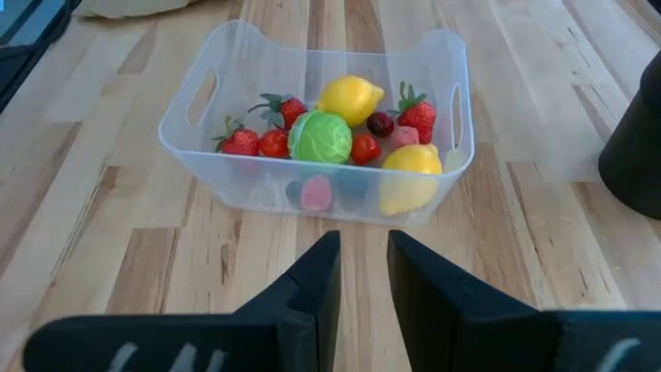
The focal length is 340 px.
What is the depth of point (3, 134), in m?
0.33
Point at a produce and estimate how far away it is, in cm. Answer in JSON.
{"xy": [349, 99], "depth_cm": 28.0}
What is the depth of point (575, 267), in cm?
23.7
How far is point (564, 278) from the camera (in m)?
0.23
